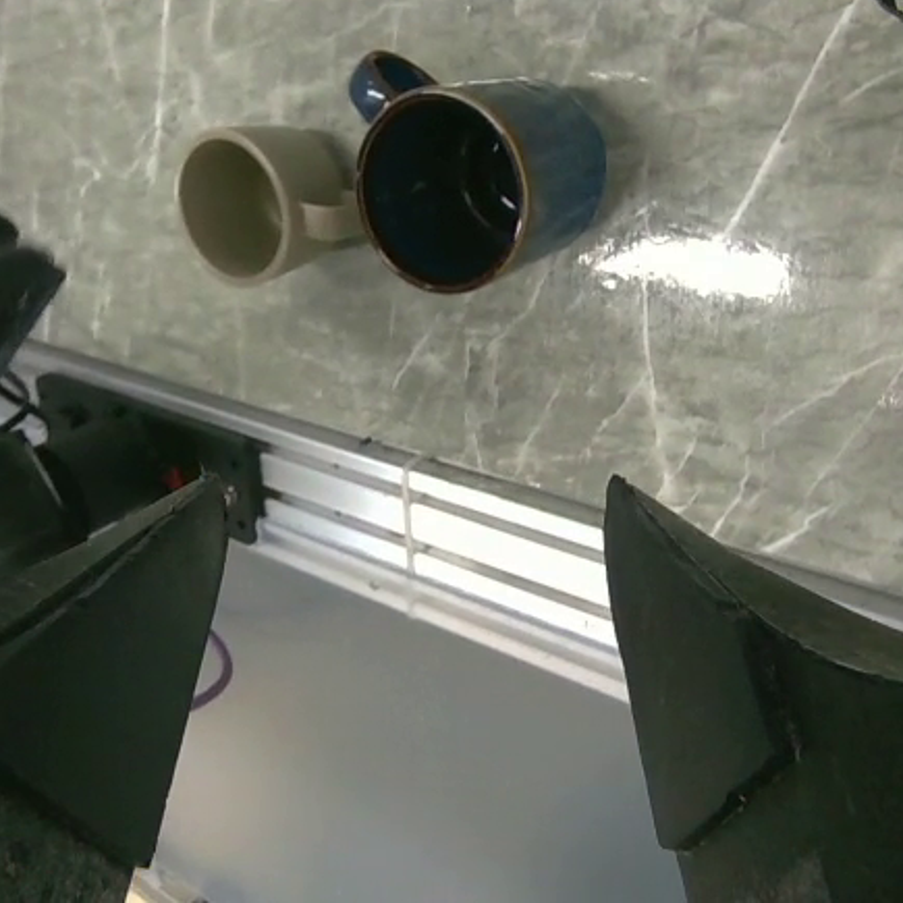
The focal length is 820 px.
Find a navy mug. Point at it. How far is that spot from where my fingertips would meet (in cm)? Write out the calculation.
Where the fingertips would meet: at (410, 501), depth ≈ 14.9 cm
Navy mug: at (480, 177), depth ≈ 30.0 cm
Ahead = object depth − fingertip depth = 30.0 − 14.9 = 15.1 cm
Right of the fingertips ≈ 2.0 cm
Down from the fingertips ≈ -10.0 cm
Distance = √(ahead² + right² + down²) = √(15.1² + 2.0² + (-10.0)²) = 18.2 cm
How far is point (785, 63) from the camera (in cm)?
26.0
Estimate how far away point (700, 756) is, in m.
0.092
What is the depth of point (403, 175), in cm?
27.4
